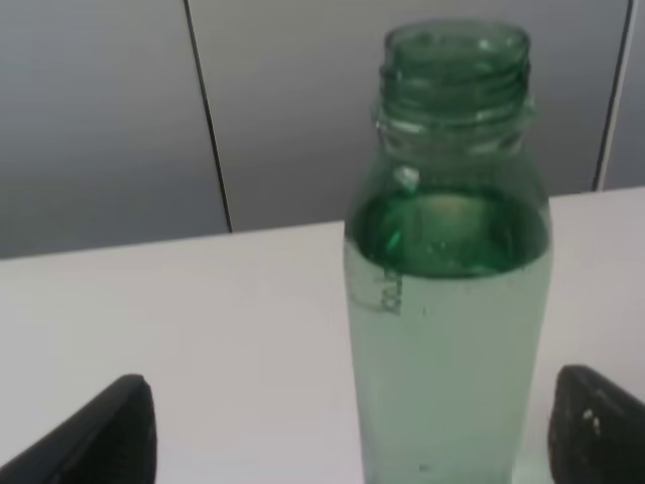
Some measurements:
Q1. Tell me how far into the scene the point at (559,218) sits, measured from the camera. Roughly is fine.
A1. About 47 cm.

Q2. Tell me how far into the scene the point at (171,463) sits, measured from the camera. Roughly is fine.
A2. About 30 cm.

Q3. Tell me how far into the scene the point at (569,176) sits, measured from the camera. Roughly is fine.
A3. About 64 cm.

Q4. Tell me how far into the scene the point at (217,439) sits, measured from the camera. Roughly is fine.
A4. About 31 cm.

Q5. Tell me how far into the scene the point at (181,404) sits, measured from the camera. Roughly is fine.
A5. About 33 cm.

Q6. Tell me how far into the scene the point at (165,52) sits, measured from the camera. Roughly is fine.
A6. About 53 cm.

